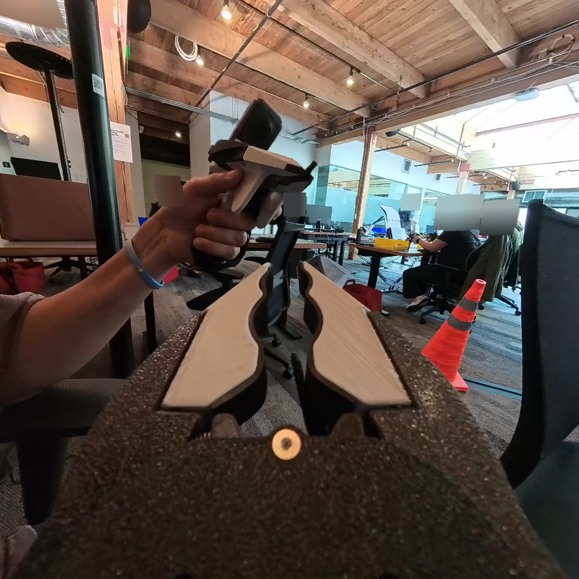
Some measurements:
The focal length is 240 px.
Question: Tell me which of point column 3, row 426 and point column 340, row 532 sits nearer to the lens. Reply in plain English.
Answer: Point column 340, row 532 is nearer.

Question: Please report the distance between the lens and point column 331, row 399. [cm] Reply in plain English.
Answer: 6.9 centimeters or so.

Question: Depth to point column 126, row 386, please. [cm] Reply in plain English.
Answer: Approximately 6.8 centimeters.

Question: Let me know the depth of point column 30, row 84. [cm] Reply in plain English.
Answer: Close to 467.6 centimeters.

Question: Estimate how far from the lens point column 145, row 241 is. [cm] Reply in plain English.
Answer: The depth is 30.2 centimeters.

